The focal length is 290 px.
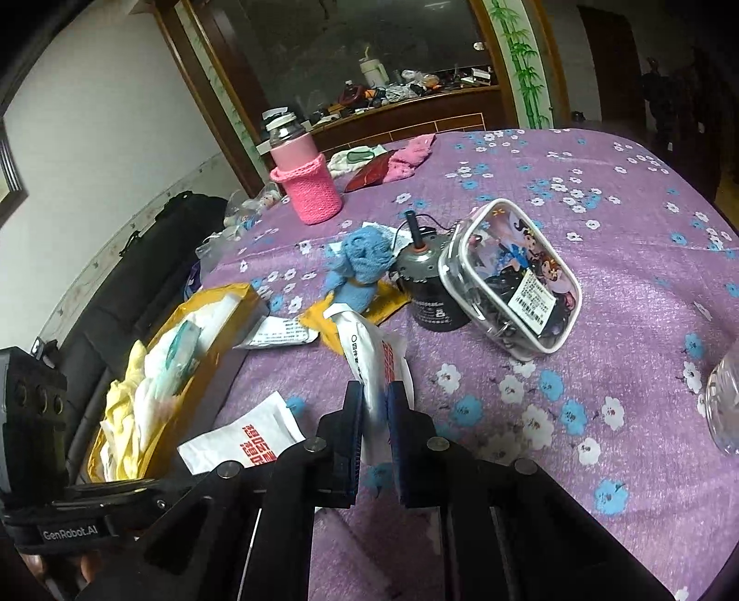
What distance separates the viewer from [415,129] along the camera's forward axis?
978mm

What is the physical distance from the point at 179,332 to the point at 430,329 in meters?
0.219

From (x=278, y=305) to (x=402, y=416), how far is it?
0.255 meters

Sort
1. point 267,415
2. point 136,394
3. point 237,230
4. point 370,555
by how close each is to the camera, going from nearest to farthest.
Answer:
point 370,555
point 267,415
point 136,394
point 237,230

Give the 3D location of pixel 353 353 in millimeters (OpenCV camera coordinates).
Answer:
(-9, 16, 121)

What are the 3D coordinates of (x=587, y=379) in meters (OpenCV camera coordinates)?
(0.139, 0.041, 0.144)

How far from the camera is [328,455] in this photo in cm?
7.5

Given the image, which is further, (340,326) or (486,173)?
(486,173)

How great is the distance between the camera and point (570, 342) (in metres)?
0.166

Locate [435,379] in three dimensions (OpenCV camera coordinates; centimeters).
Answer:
(4.2, 4.3, 18.8)

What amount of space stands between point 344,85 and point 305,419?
1481mm

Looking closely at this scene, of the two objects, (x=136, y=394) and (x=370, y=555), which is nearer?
(x=370, y=555)

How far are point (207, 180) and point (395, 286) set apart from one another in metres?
1.761

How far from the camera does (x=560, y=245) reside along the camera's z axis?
231 mm

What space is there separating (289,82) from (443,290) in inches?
61.98

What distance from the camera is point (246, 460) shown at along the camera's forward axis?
138mm

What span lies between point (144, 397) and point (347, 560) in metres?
0.233

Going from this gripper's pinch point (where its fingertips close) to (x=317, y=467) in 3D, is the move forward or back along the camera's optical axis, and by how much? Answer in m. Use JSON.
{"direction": "back", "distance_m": 0.057}

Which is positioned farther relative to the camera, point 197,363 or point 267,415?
point 197,363

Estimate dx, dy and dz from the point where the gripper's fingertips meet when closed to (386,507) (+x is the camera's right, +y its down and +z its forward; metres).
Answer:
(0.006, 0.073, 0.009)

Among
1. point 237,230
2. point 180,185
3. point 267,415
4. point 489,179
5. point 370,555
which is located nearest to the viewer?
point 370,555

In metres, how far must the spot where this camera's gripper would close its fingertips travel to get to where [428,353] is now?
0.087

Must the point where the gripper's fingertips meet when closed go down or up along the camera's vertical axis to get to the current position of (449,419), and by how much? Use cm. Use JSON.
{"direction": "down", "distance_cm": 2.7}

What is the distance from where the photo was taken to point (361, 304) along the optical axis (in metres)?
0.207

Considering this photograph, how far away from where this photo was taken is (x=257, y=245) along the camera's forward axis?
1.507ft

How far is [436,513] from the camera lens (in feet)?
0.416

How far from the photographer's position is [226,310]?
23.0cm
